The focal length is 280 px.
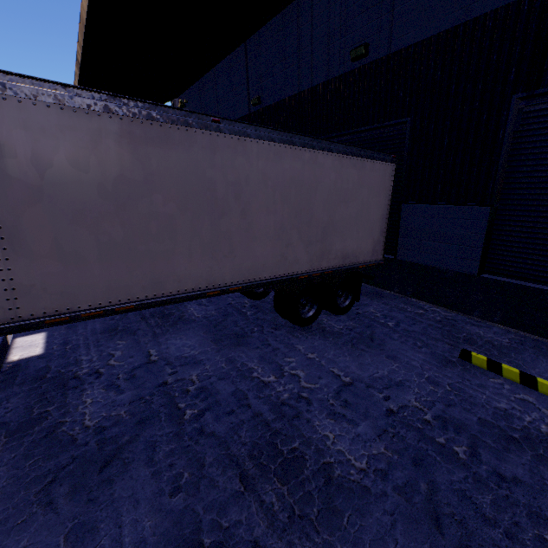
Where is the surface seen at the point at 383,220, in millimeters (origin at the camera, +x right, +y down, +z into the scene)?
(2862, -1408, 7295)

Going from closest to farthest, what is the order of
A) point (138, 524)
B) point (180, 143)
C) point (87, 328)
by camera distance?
point (138, 524) < point (180, 143) < point (87, 328)

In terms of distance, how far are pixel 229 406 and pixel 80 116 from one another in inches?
166

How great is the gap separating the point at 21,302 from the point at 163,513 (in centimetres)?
288

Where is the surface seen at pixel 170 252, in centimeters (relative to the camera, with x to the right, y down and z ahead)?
(-158, -33, 425)

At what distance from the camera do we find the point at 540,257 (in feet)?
18.0

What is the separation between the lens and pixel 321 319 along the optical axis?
6.95m

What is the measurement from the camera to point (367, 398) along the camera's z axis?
14.0ft

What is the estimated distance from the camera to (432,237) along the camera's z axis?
6.84 metres

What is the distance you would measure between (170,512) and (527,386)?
18.2ft

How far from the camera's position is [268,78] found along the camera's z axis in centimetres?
1034

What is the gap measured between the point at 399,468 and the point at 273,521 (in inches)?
61.0

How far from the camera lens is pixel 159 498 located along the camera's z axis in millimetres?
2828

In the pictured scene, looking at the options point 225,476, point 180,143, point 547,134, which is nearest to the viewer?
point 225,476

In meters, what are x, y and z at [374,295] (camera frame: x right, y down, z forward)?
(3.14, 0.68, 8.69)

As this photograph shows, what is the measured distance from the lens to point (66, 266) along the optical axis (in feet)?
11.5

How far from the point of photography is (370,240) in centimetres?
716

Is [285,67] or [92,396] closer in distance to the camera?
[92,396]

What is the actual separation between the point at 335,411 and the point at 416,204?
5.48 m

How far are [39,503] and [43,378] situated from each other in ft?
8.00

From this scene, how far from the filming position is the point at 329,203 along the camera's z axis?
236 inches

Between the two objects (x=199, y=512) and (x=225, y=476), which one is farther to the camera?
(x=225, y=476)
